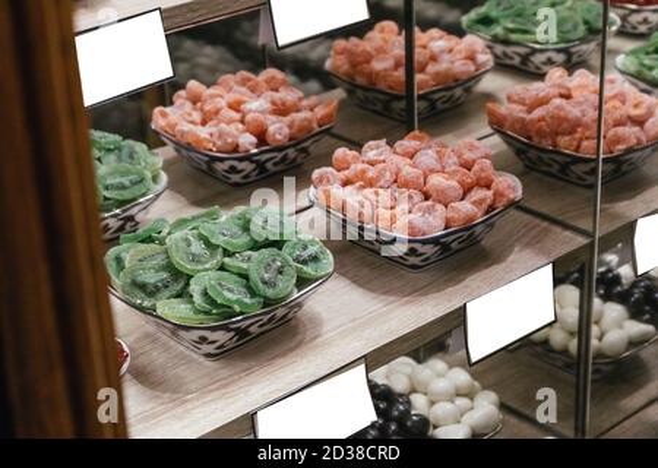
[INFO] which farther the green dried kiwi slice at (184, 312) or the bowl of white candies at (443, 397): The bowl of white candies.
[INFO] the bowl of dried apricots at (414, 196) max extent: 19.5cm.
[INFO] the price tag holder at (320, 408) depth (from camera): 137.3cm.
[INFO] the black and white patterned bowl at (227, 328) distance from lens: 135.2cm.
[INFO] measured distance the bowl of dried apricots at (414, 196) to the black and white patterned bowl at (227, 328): 24.9cm.
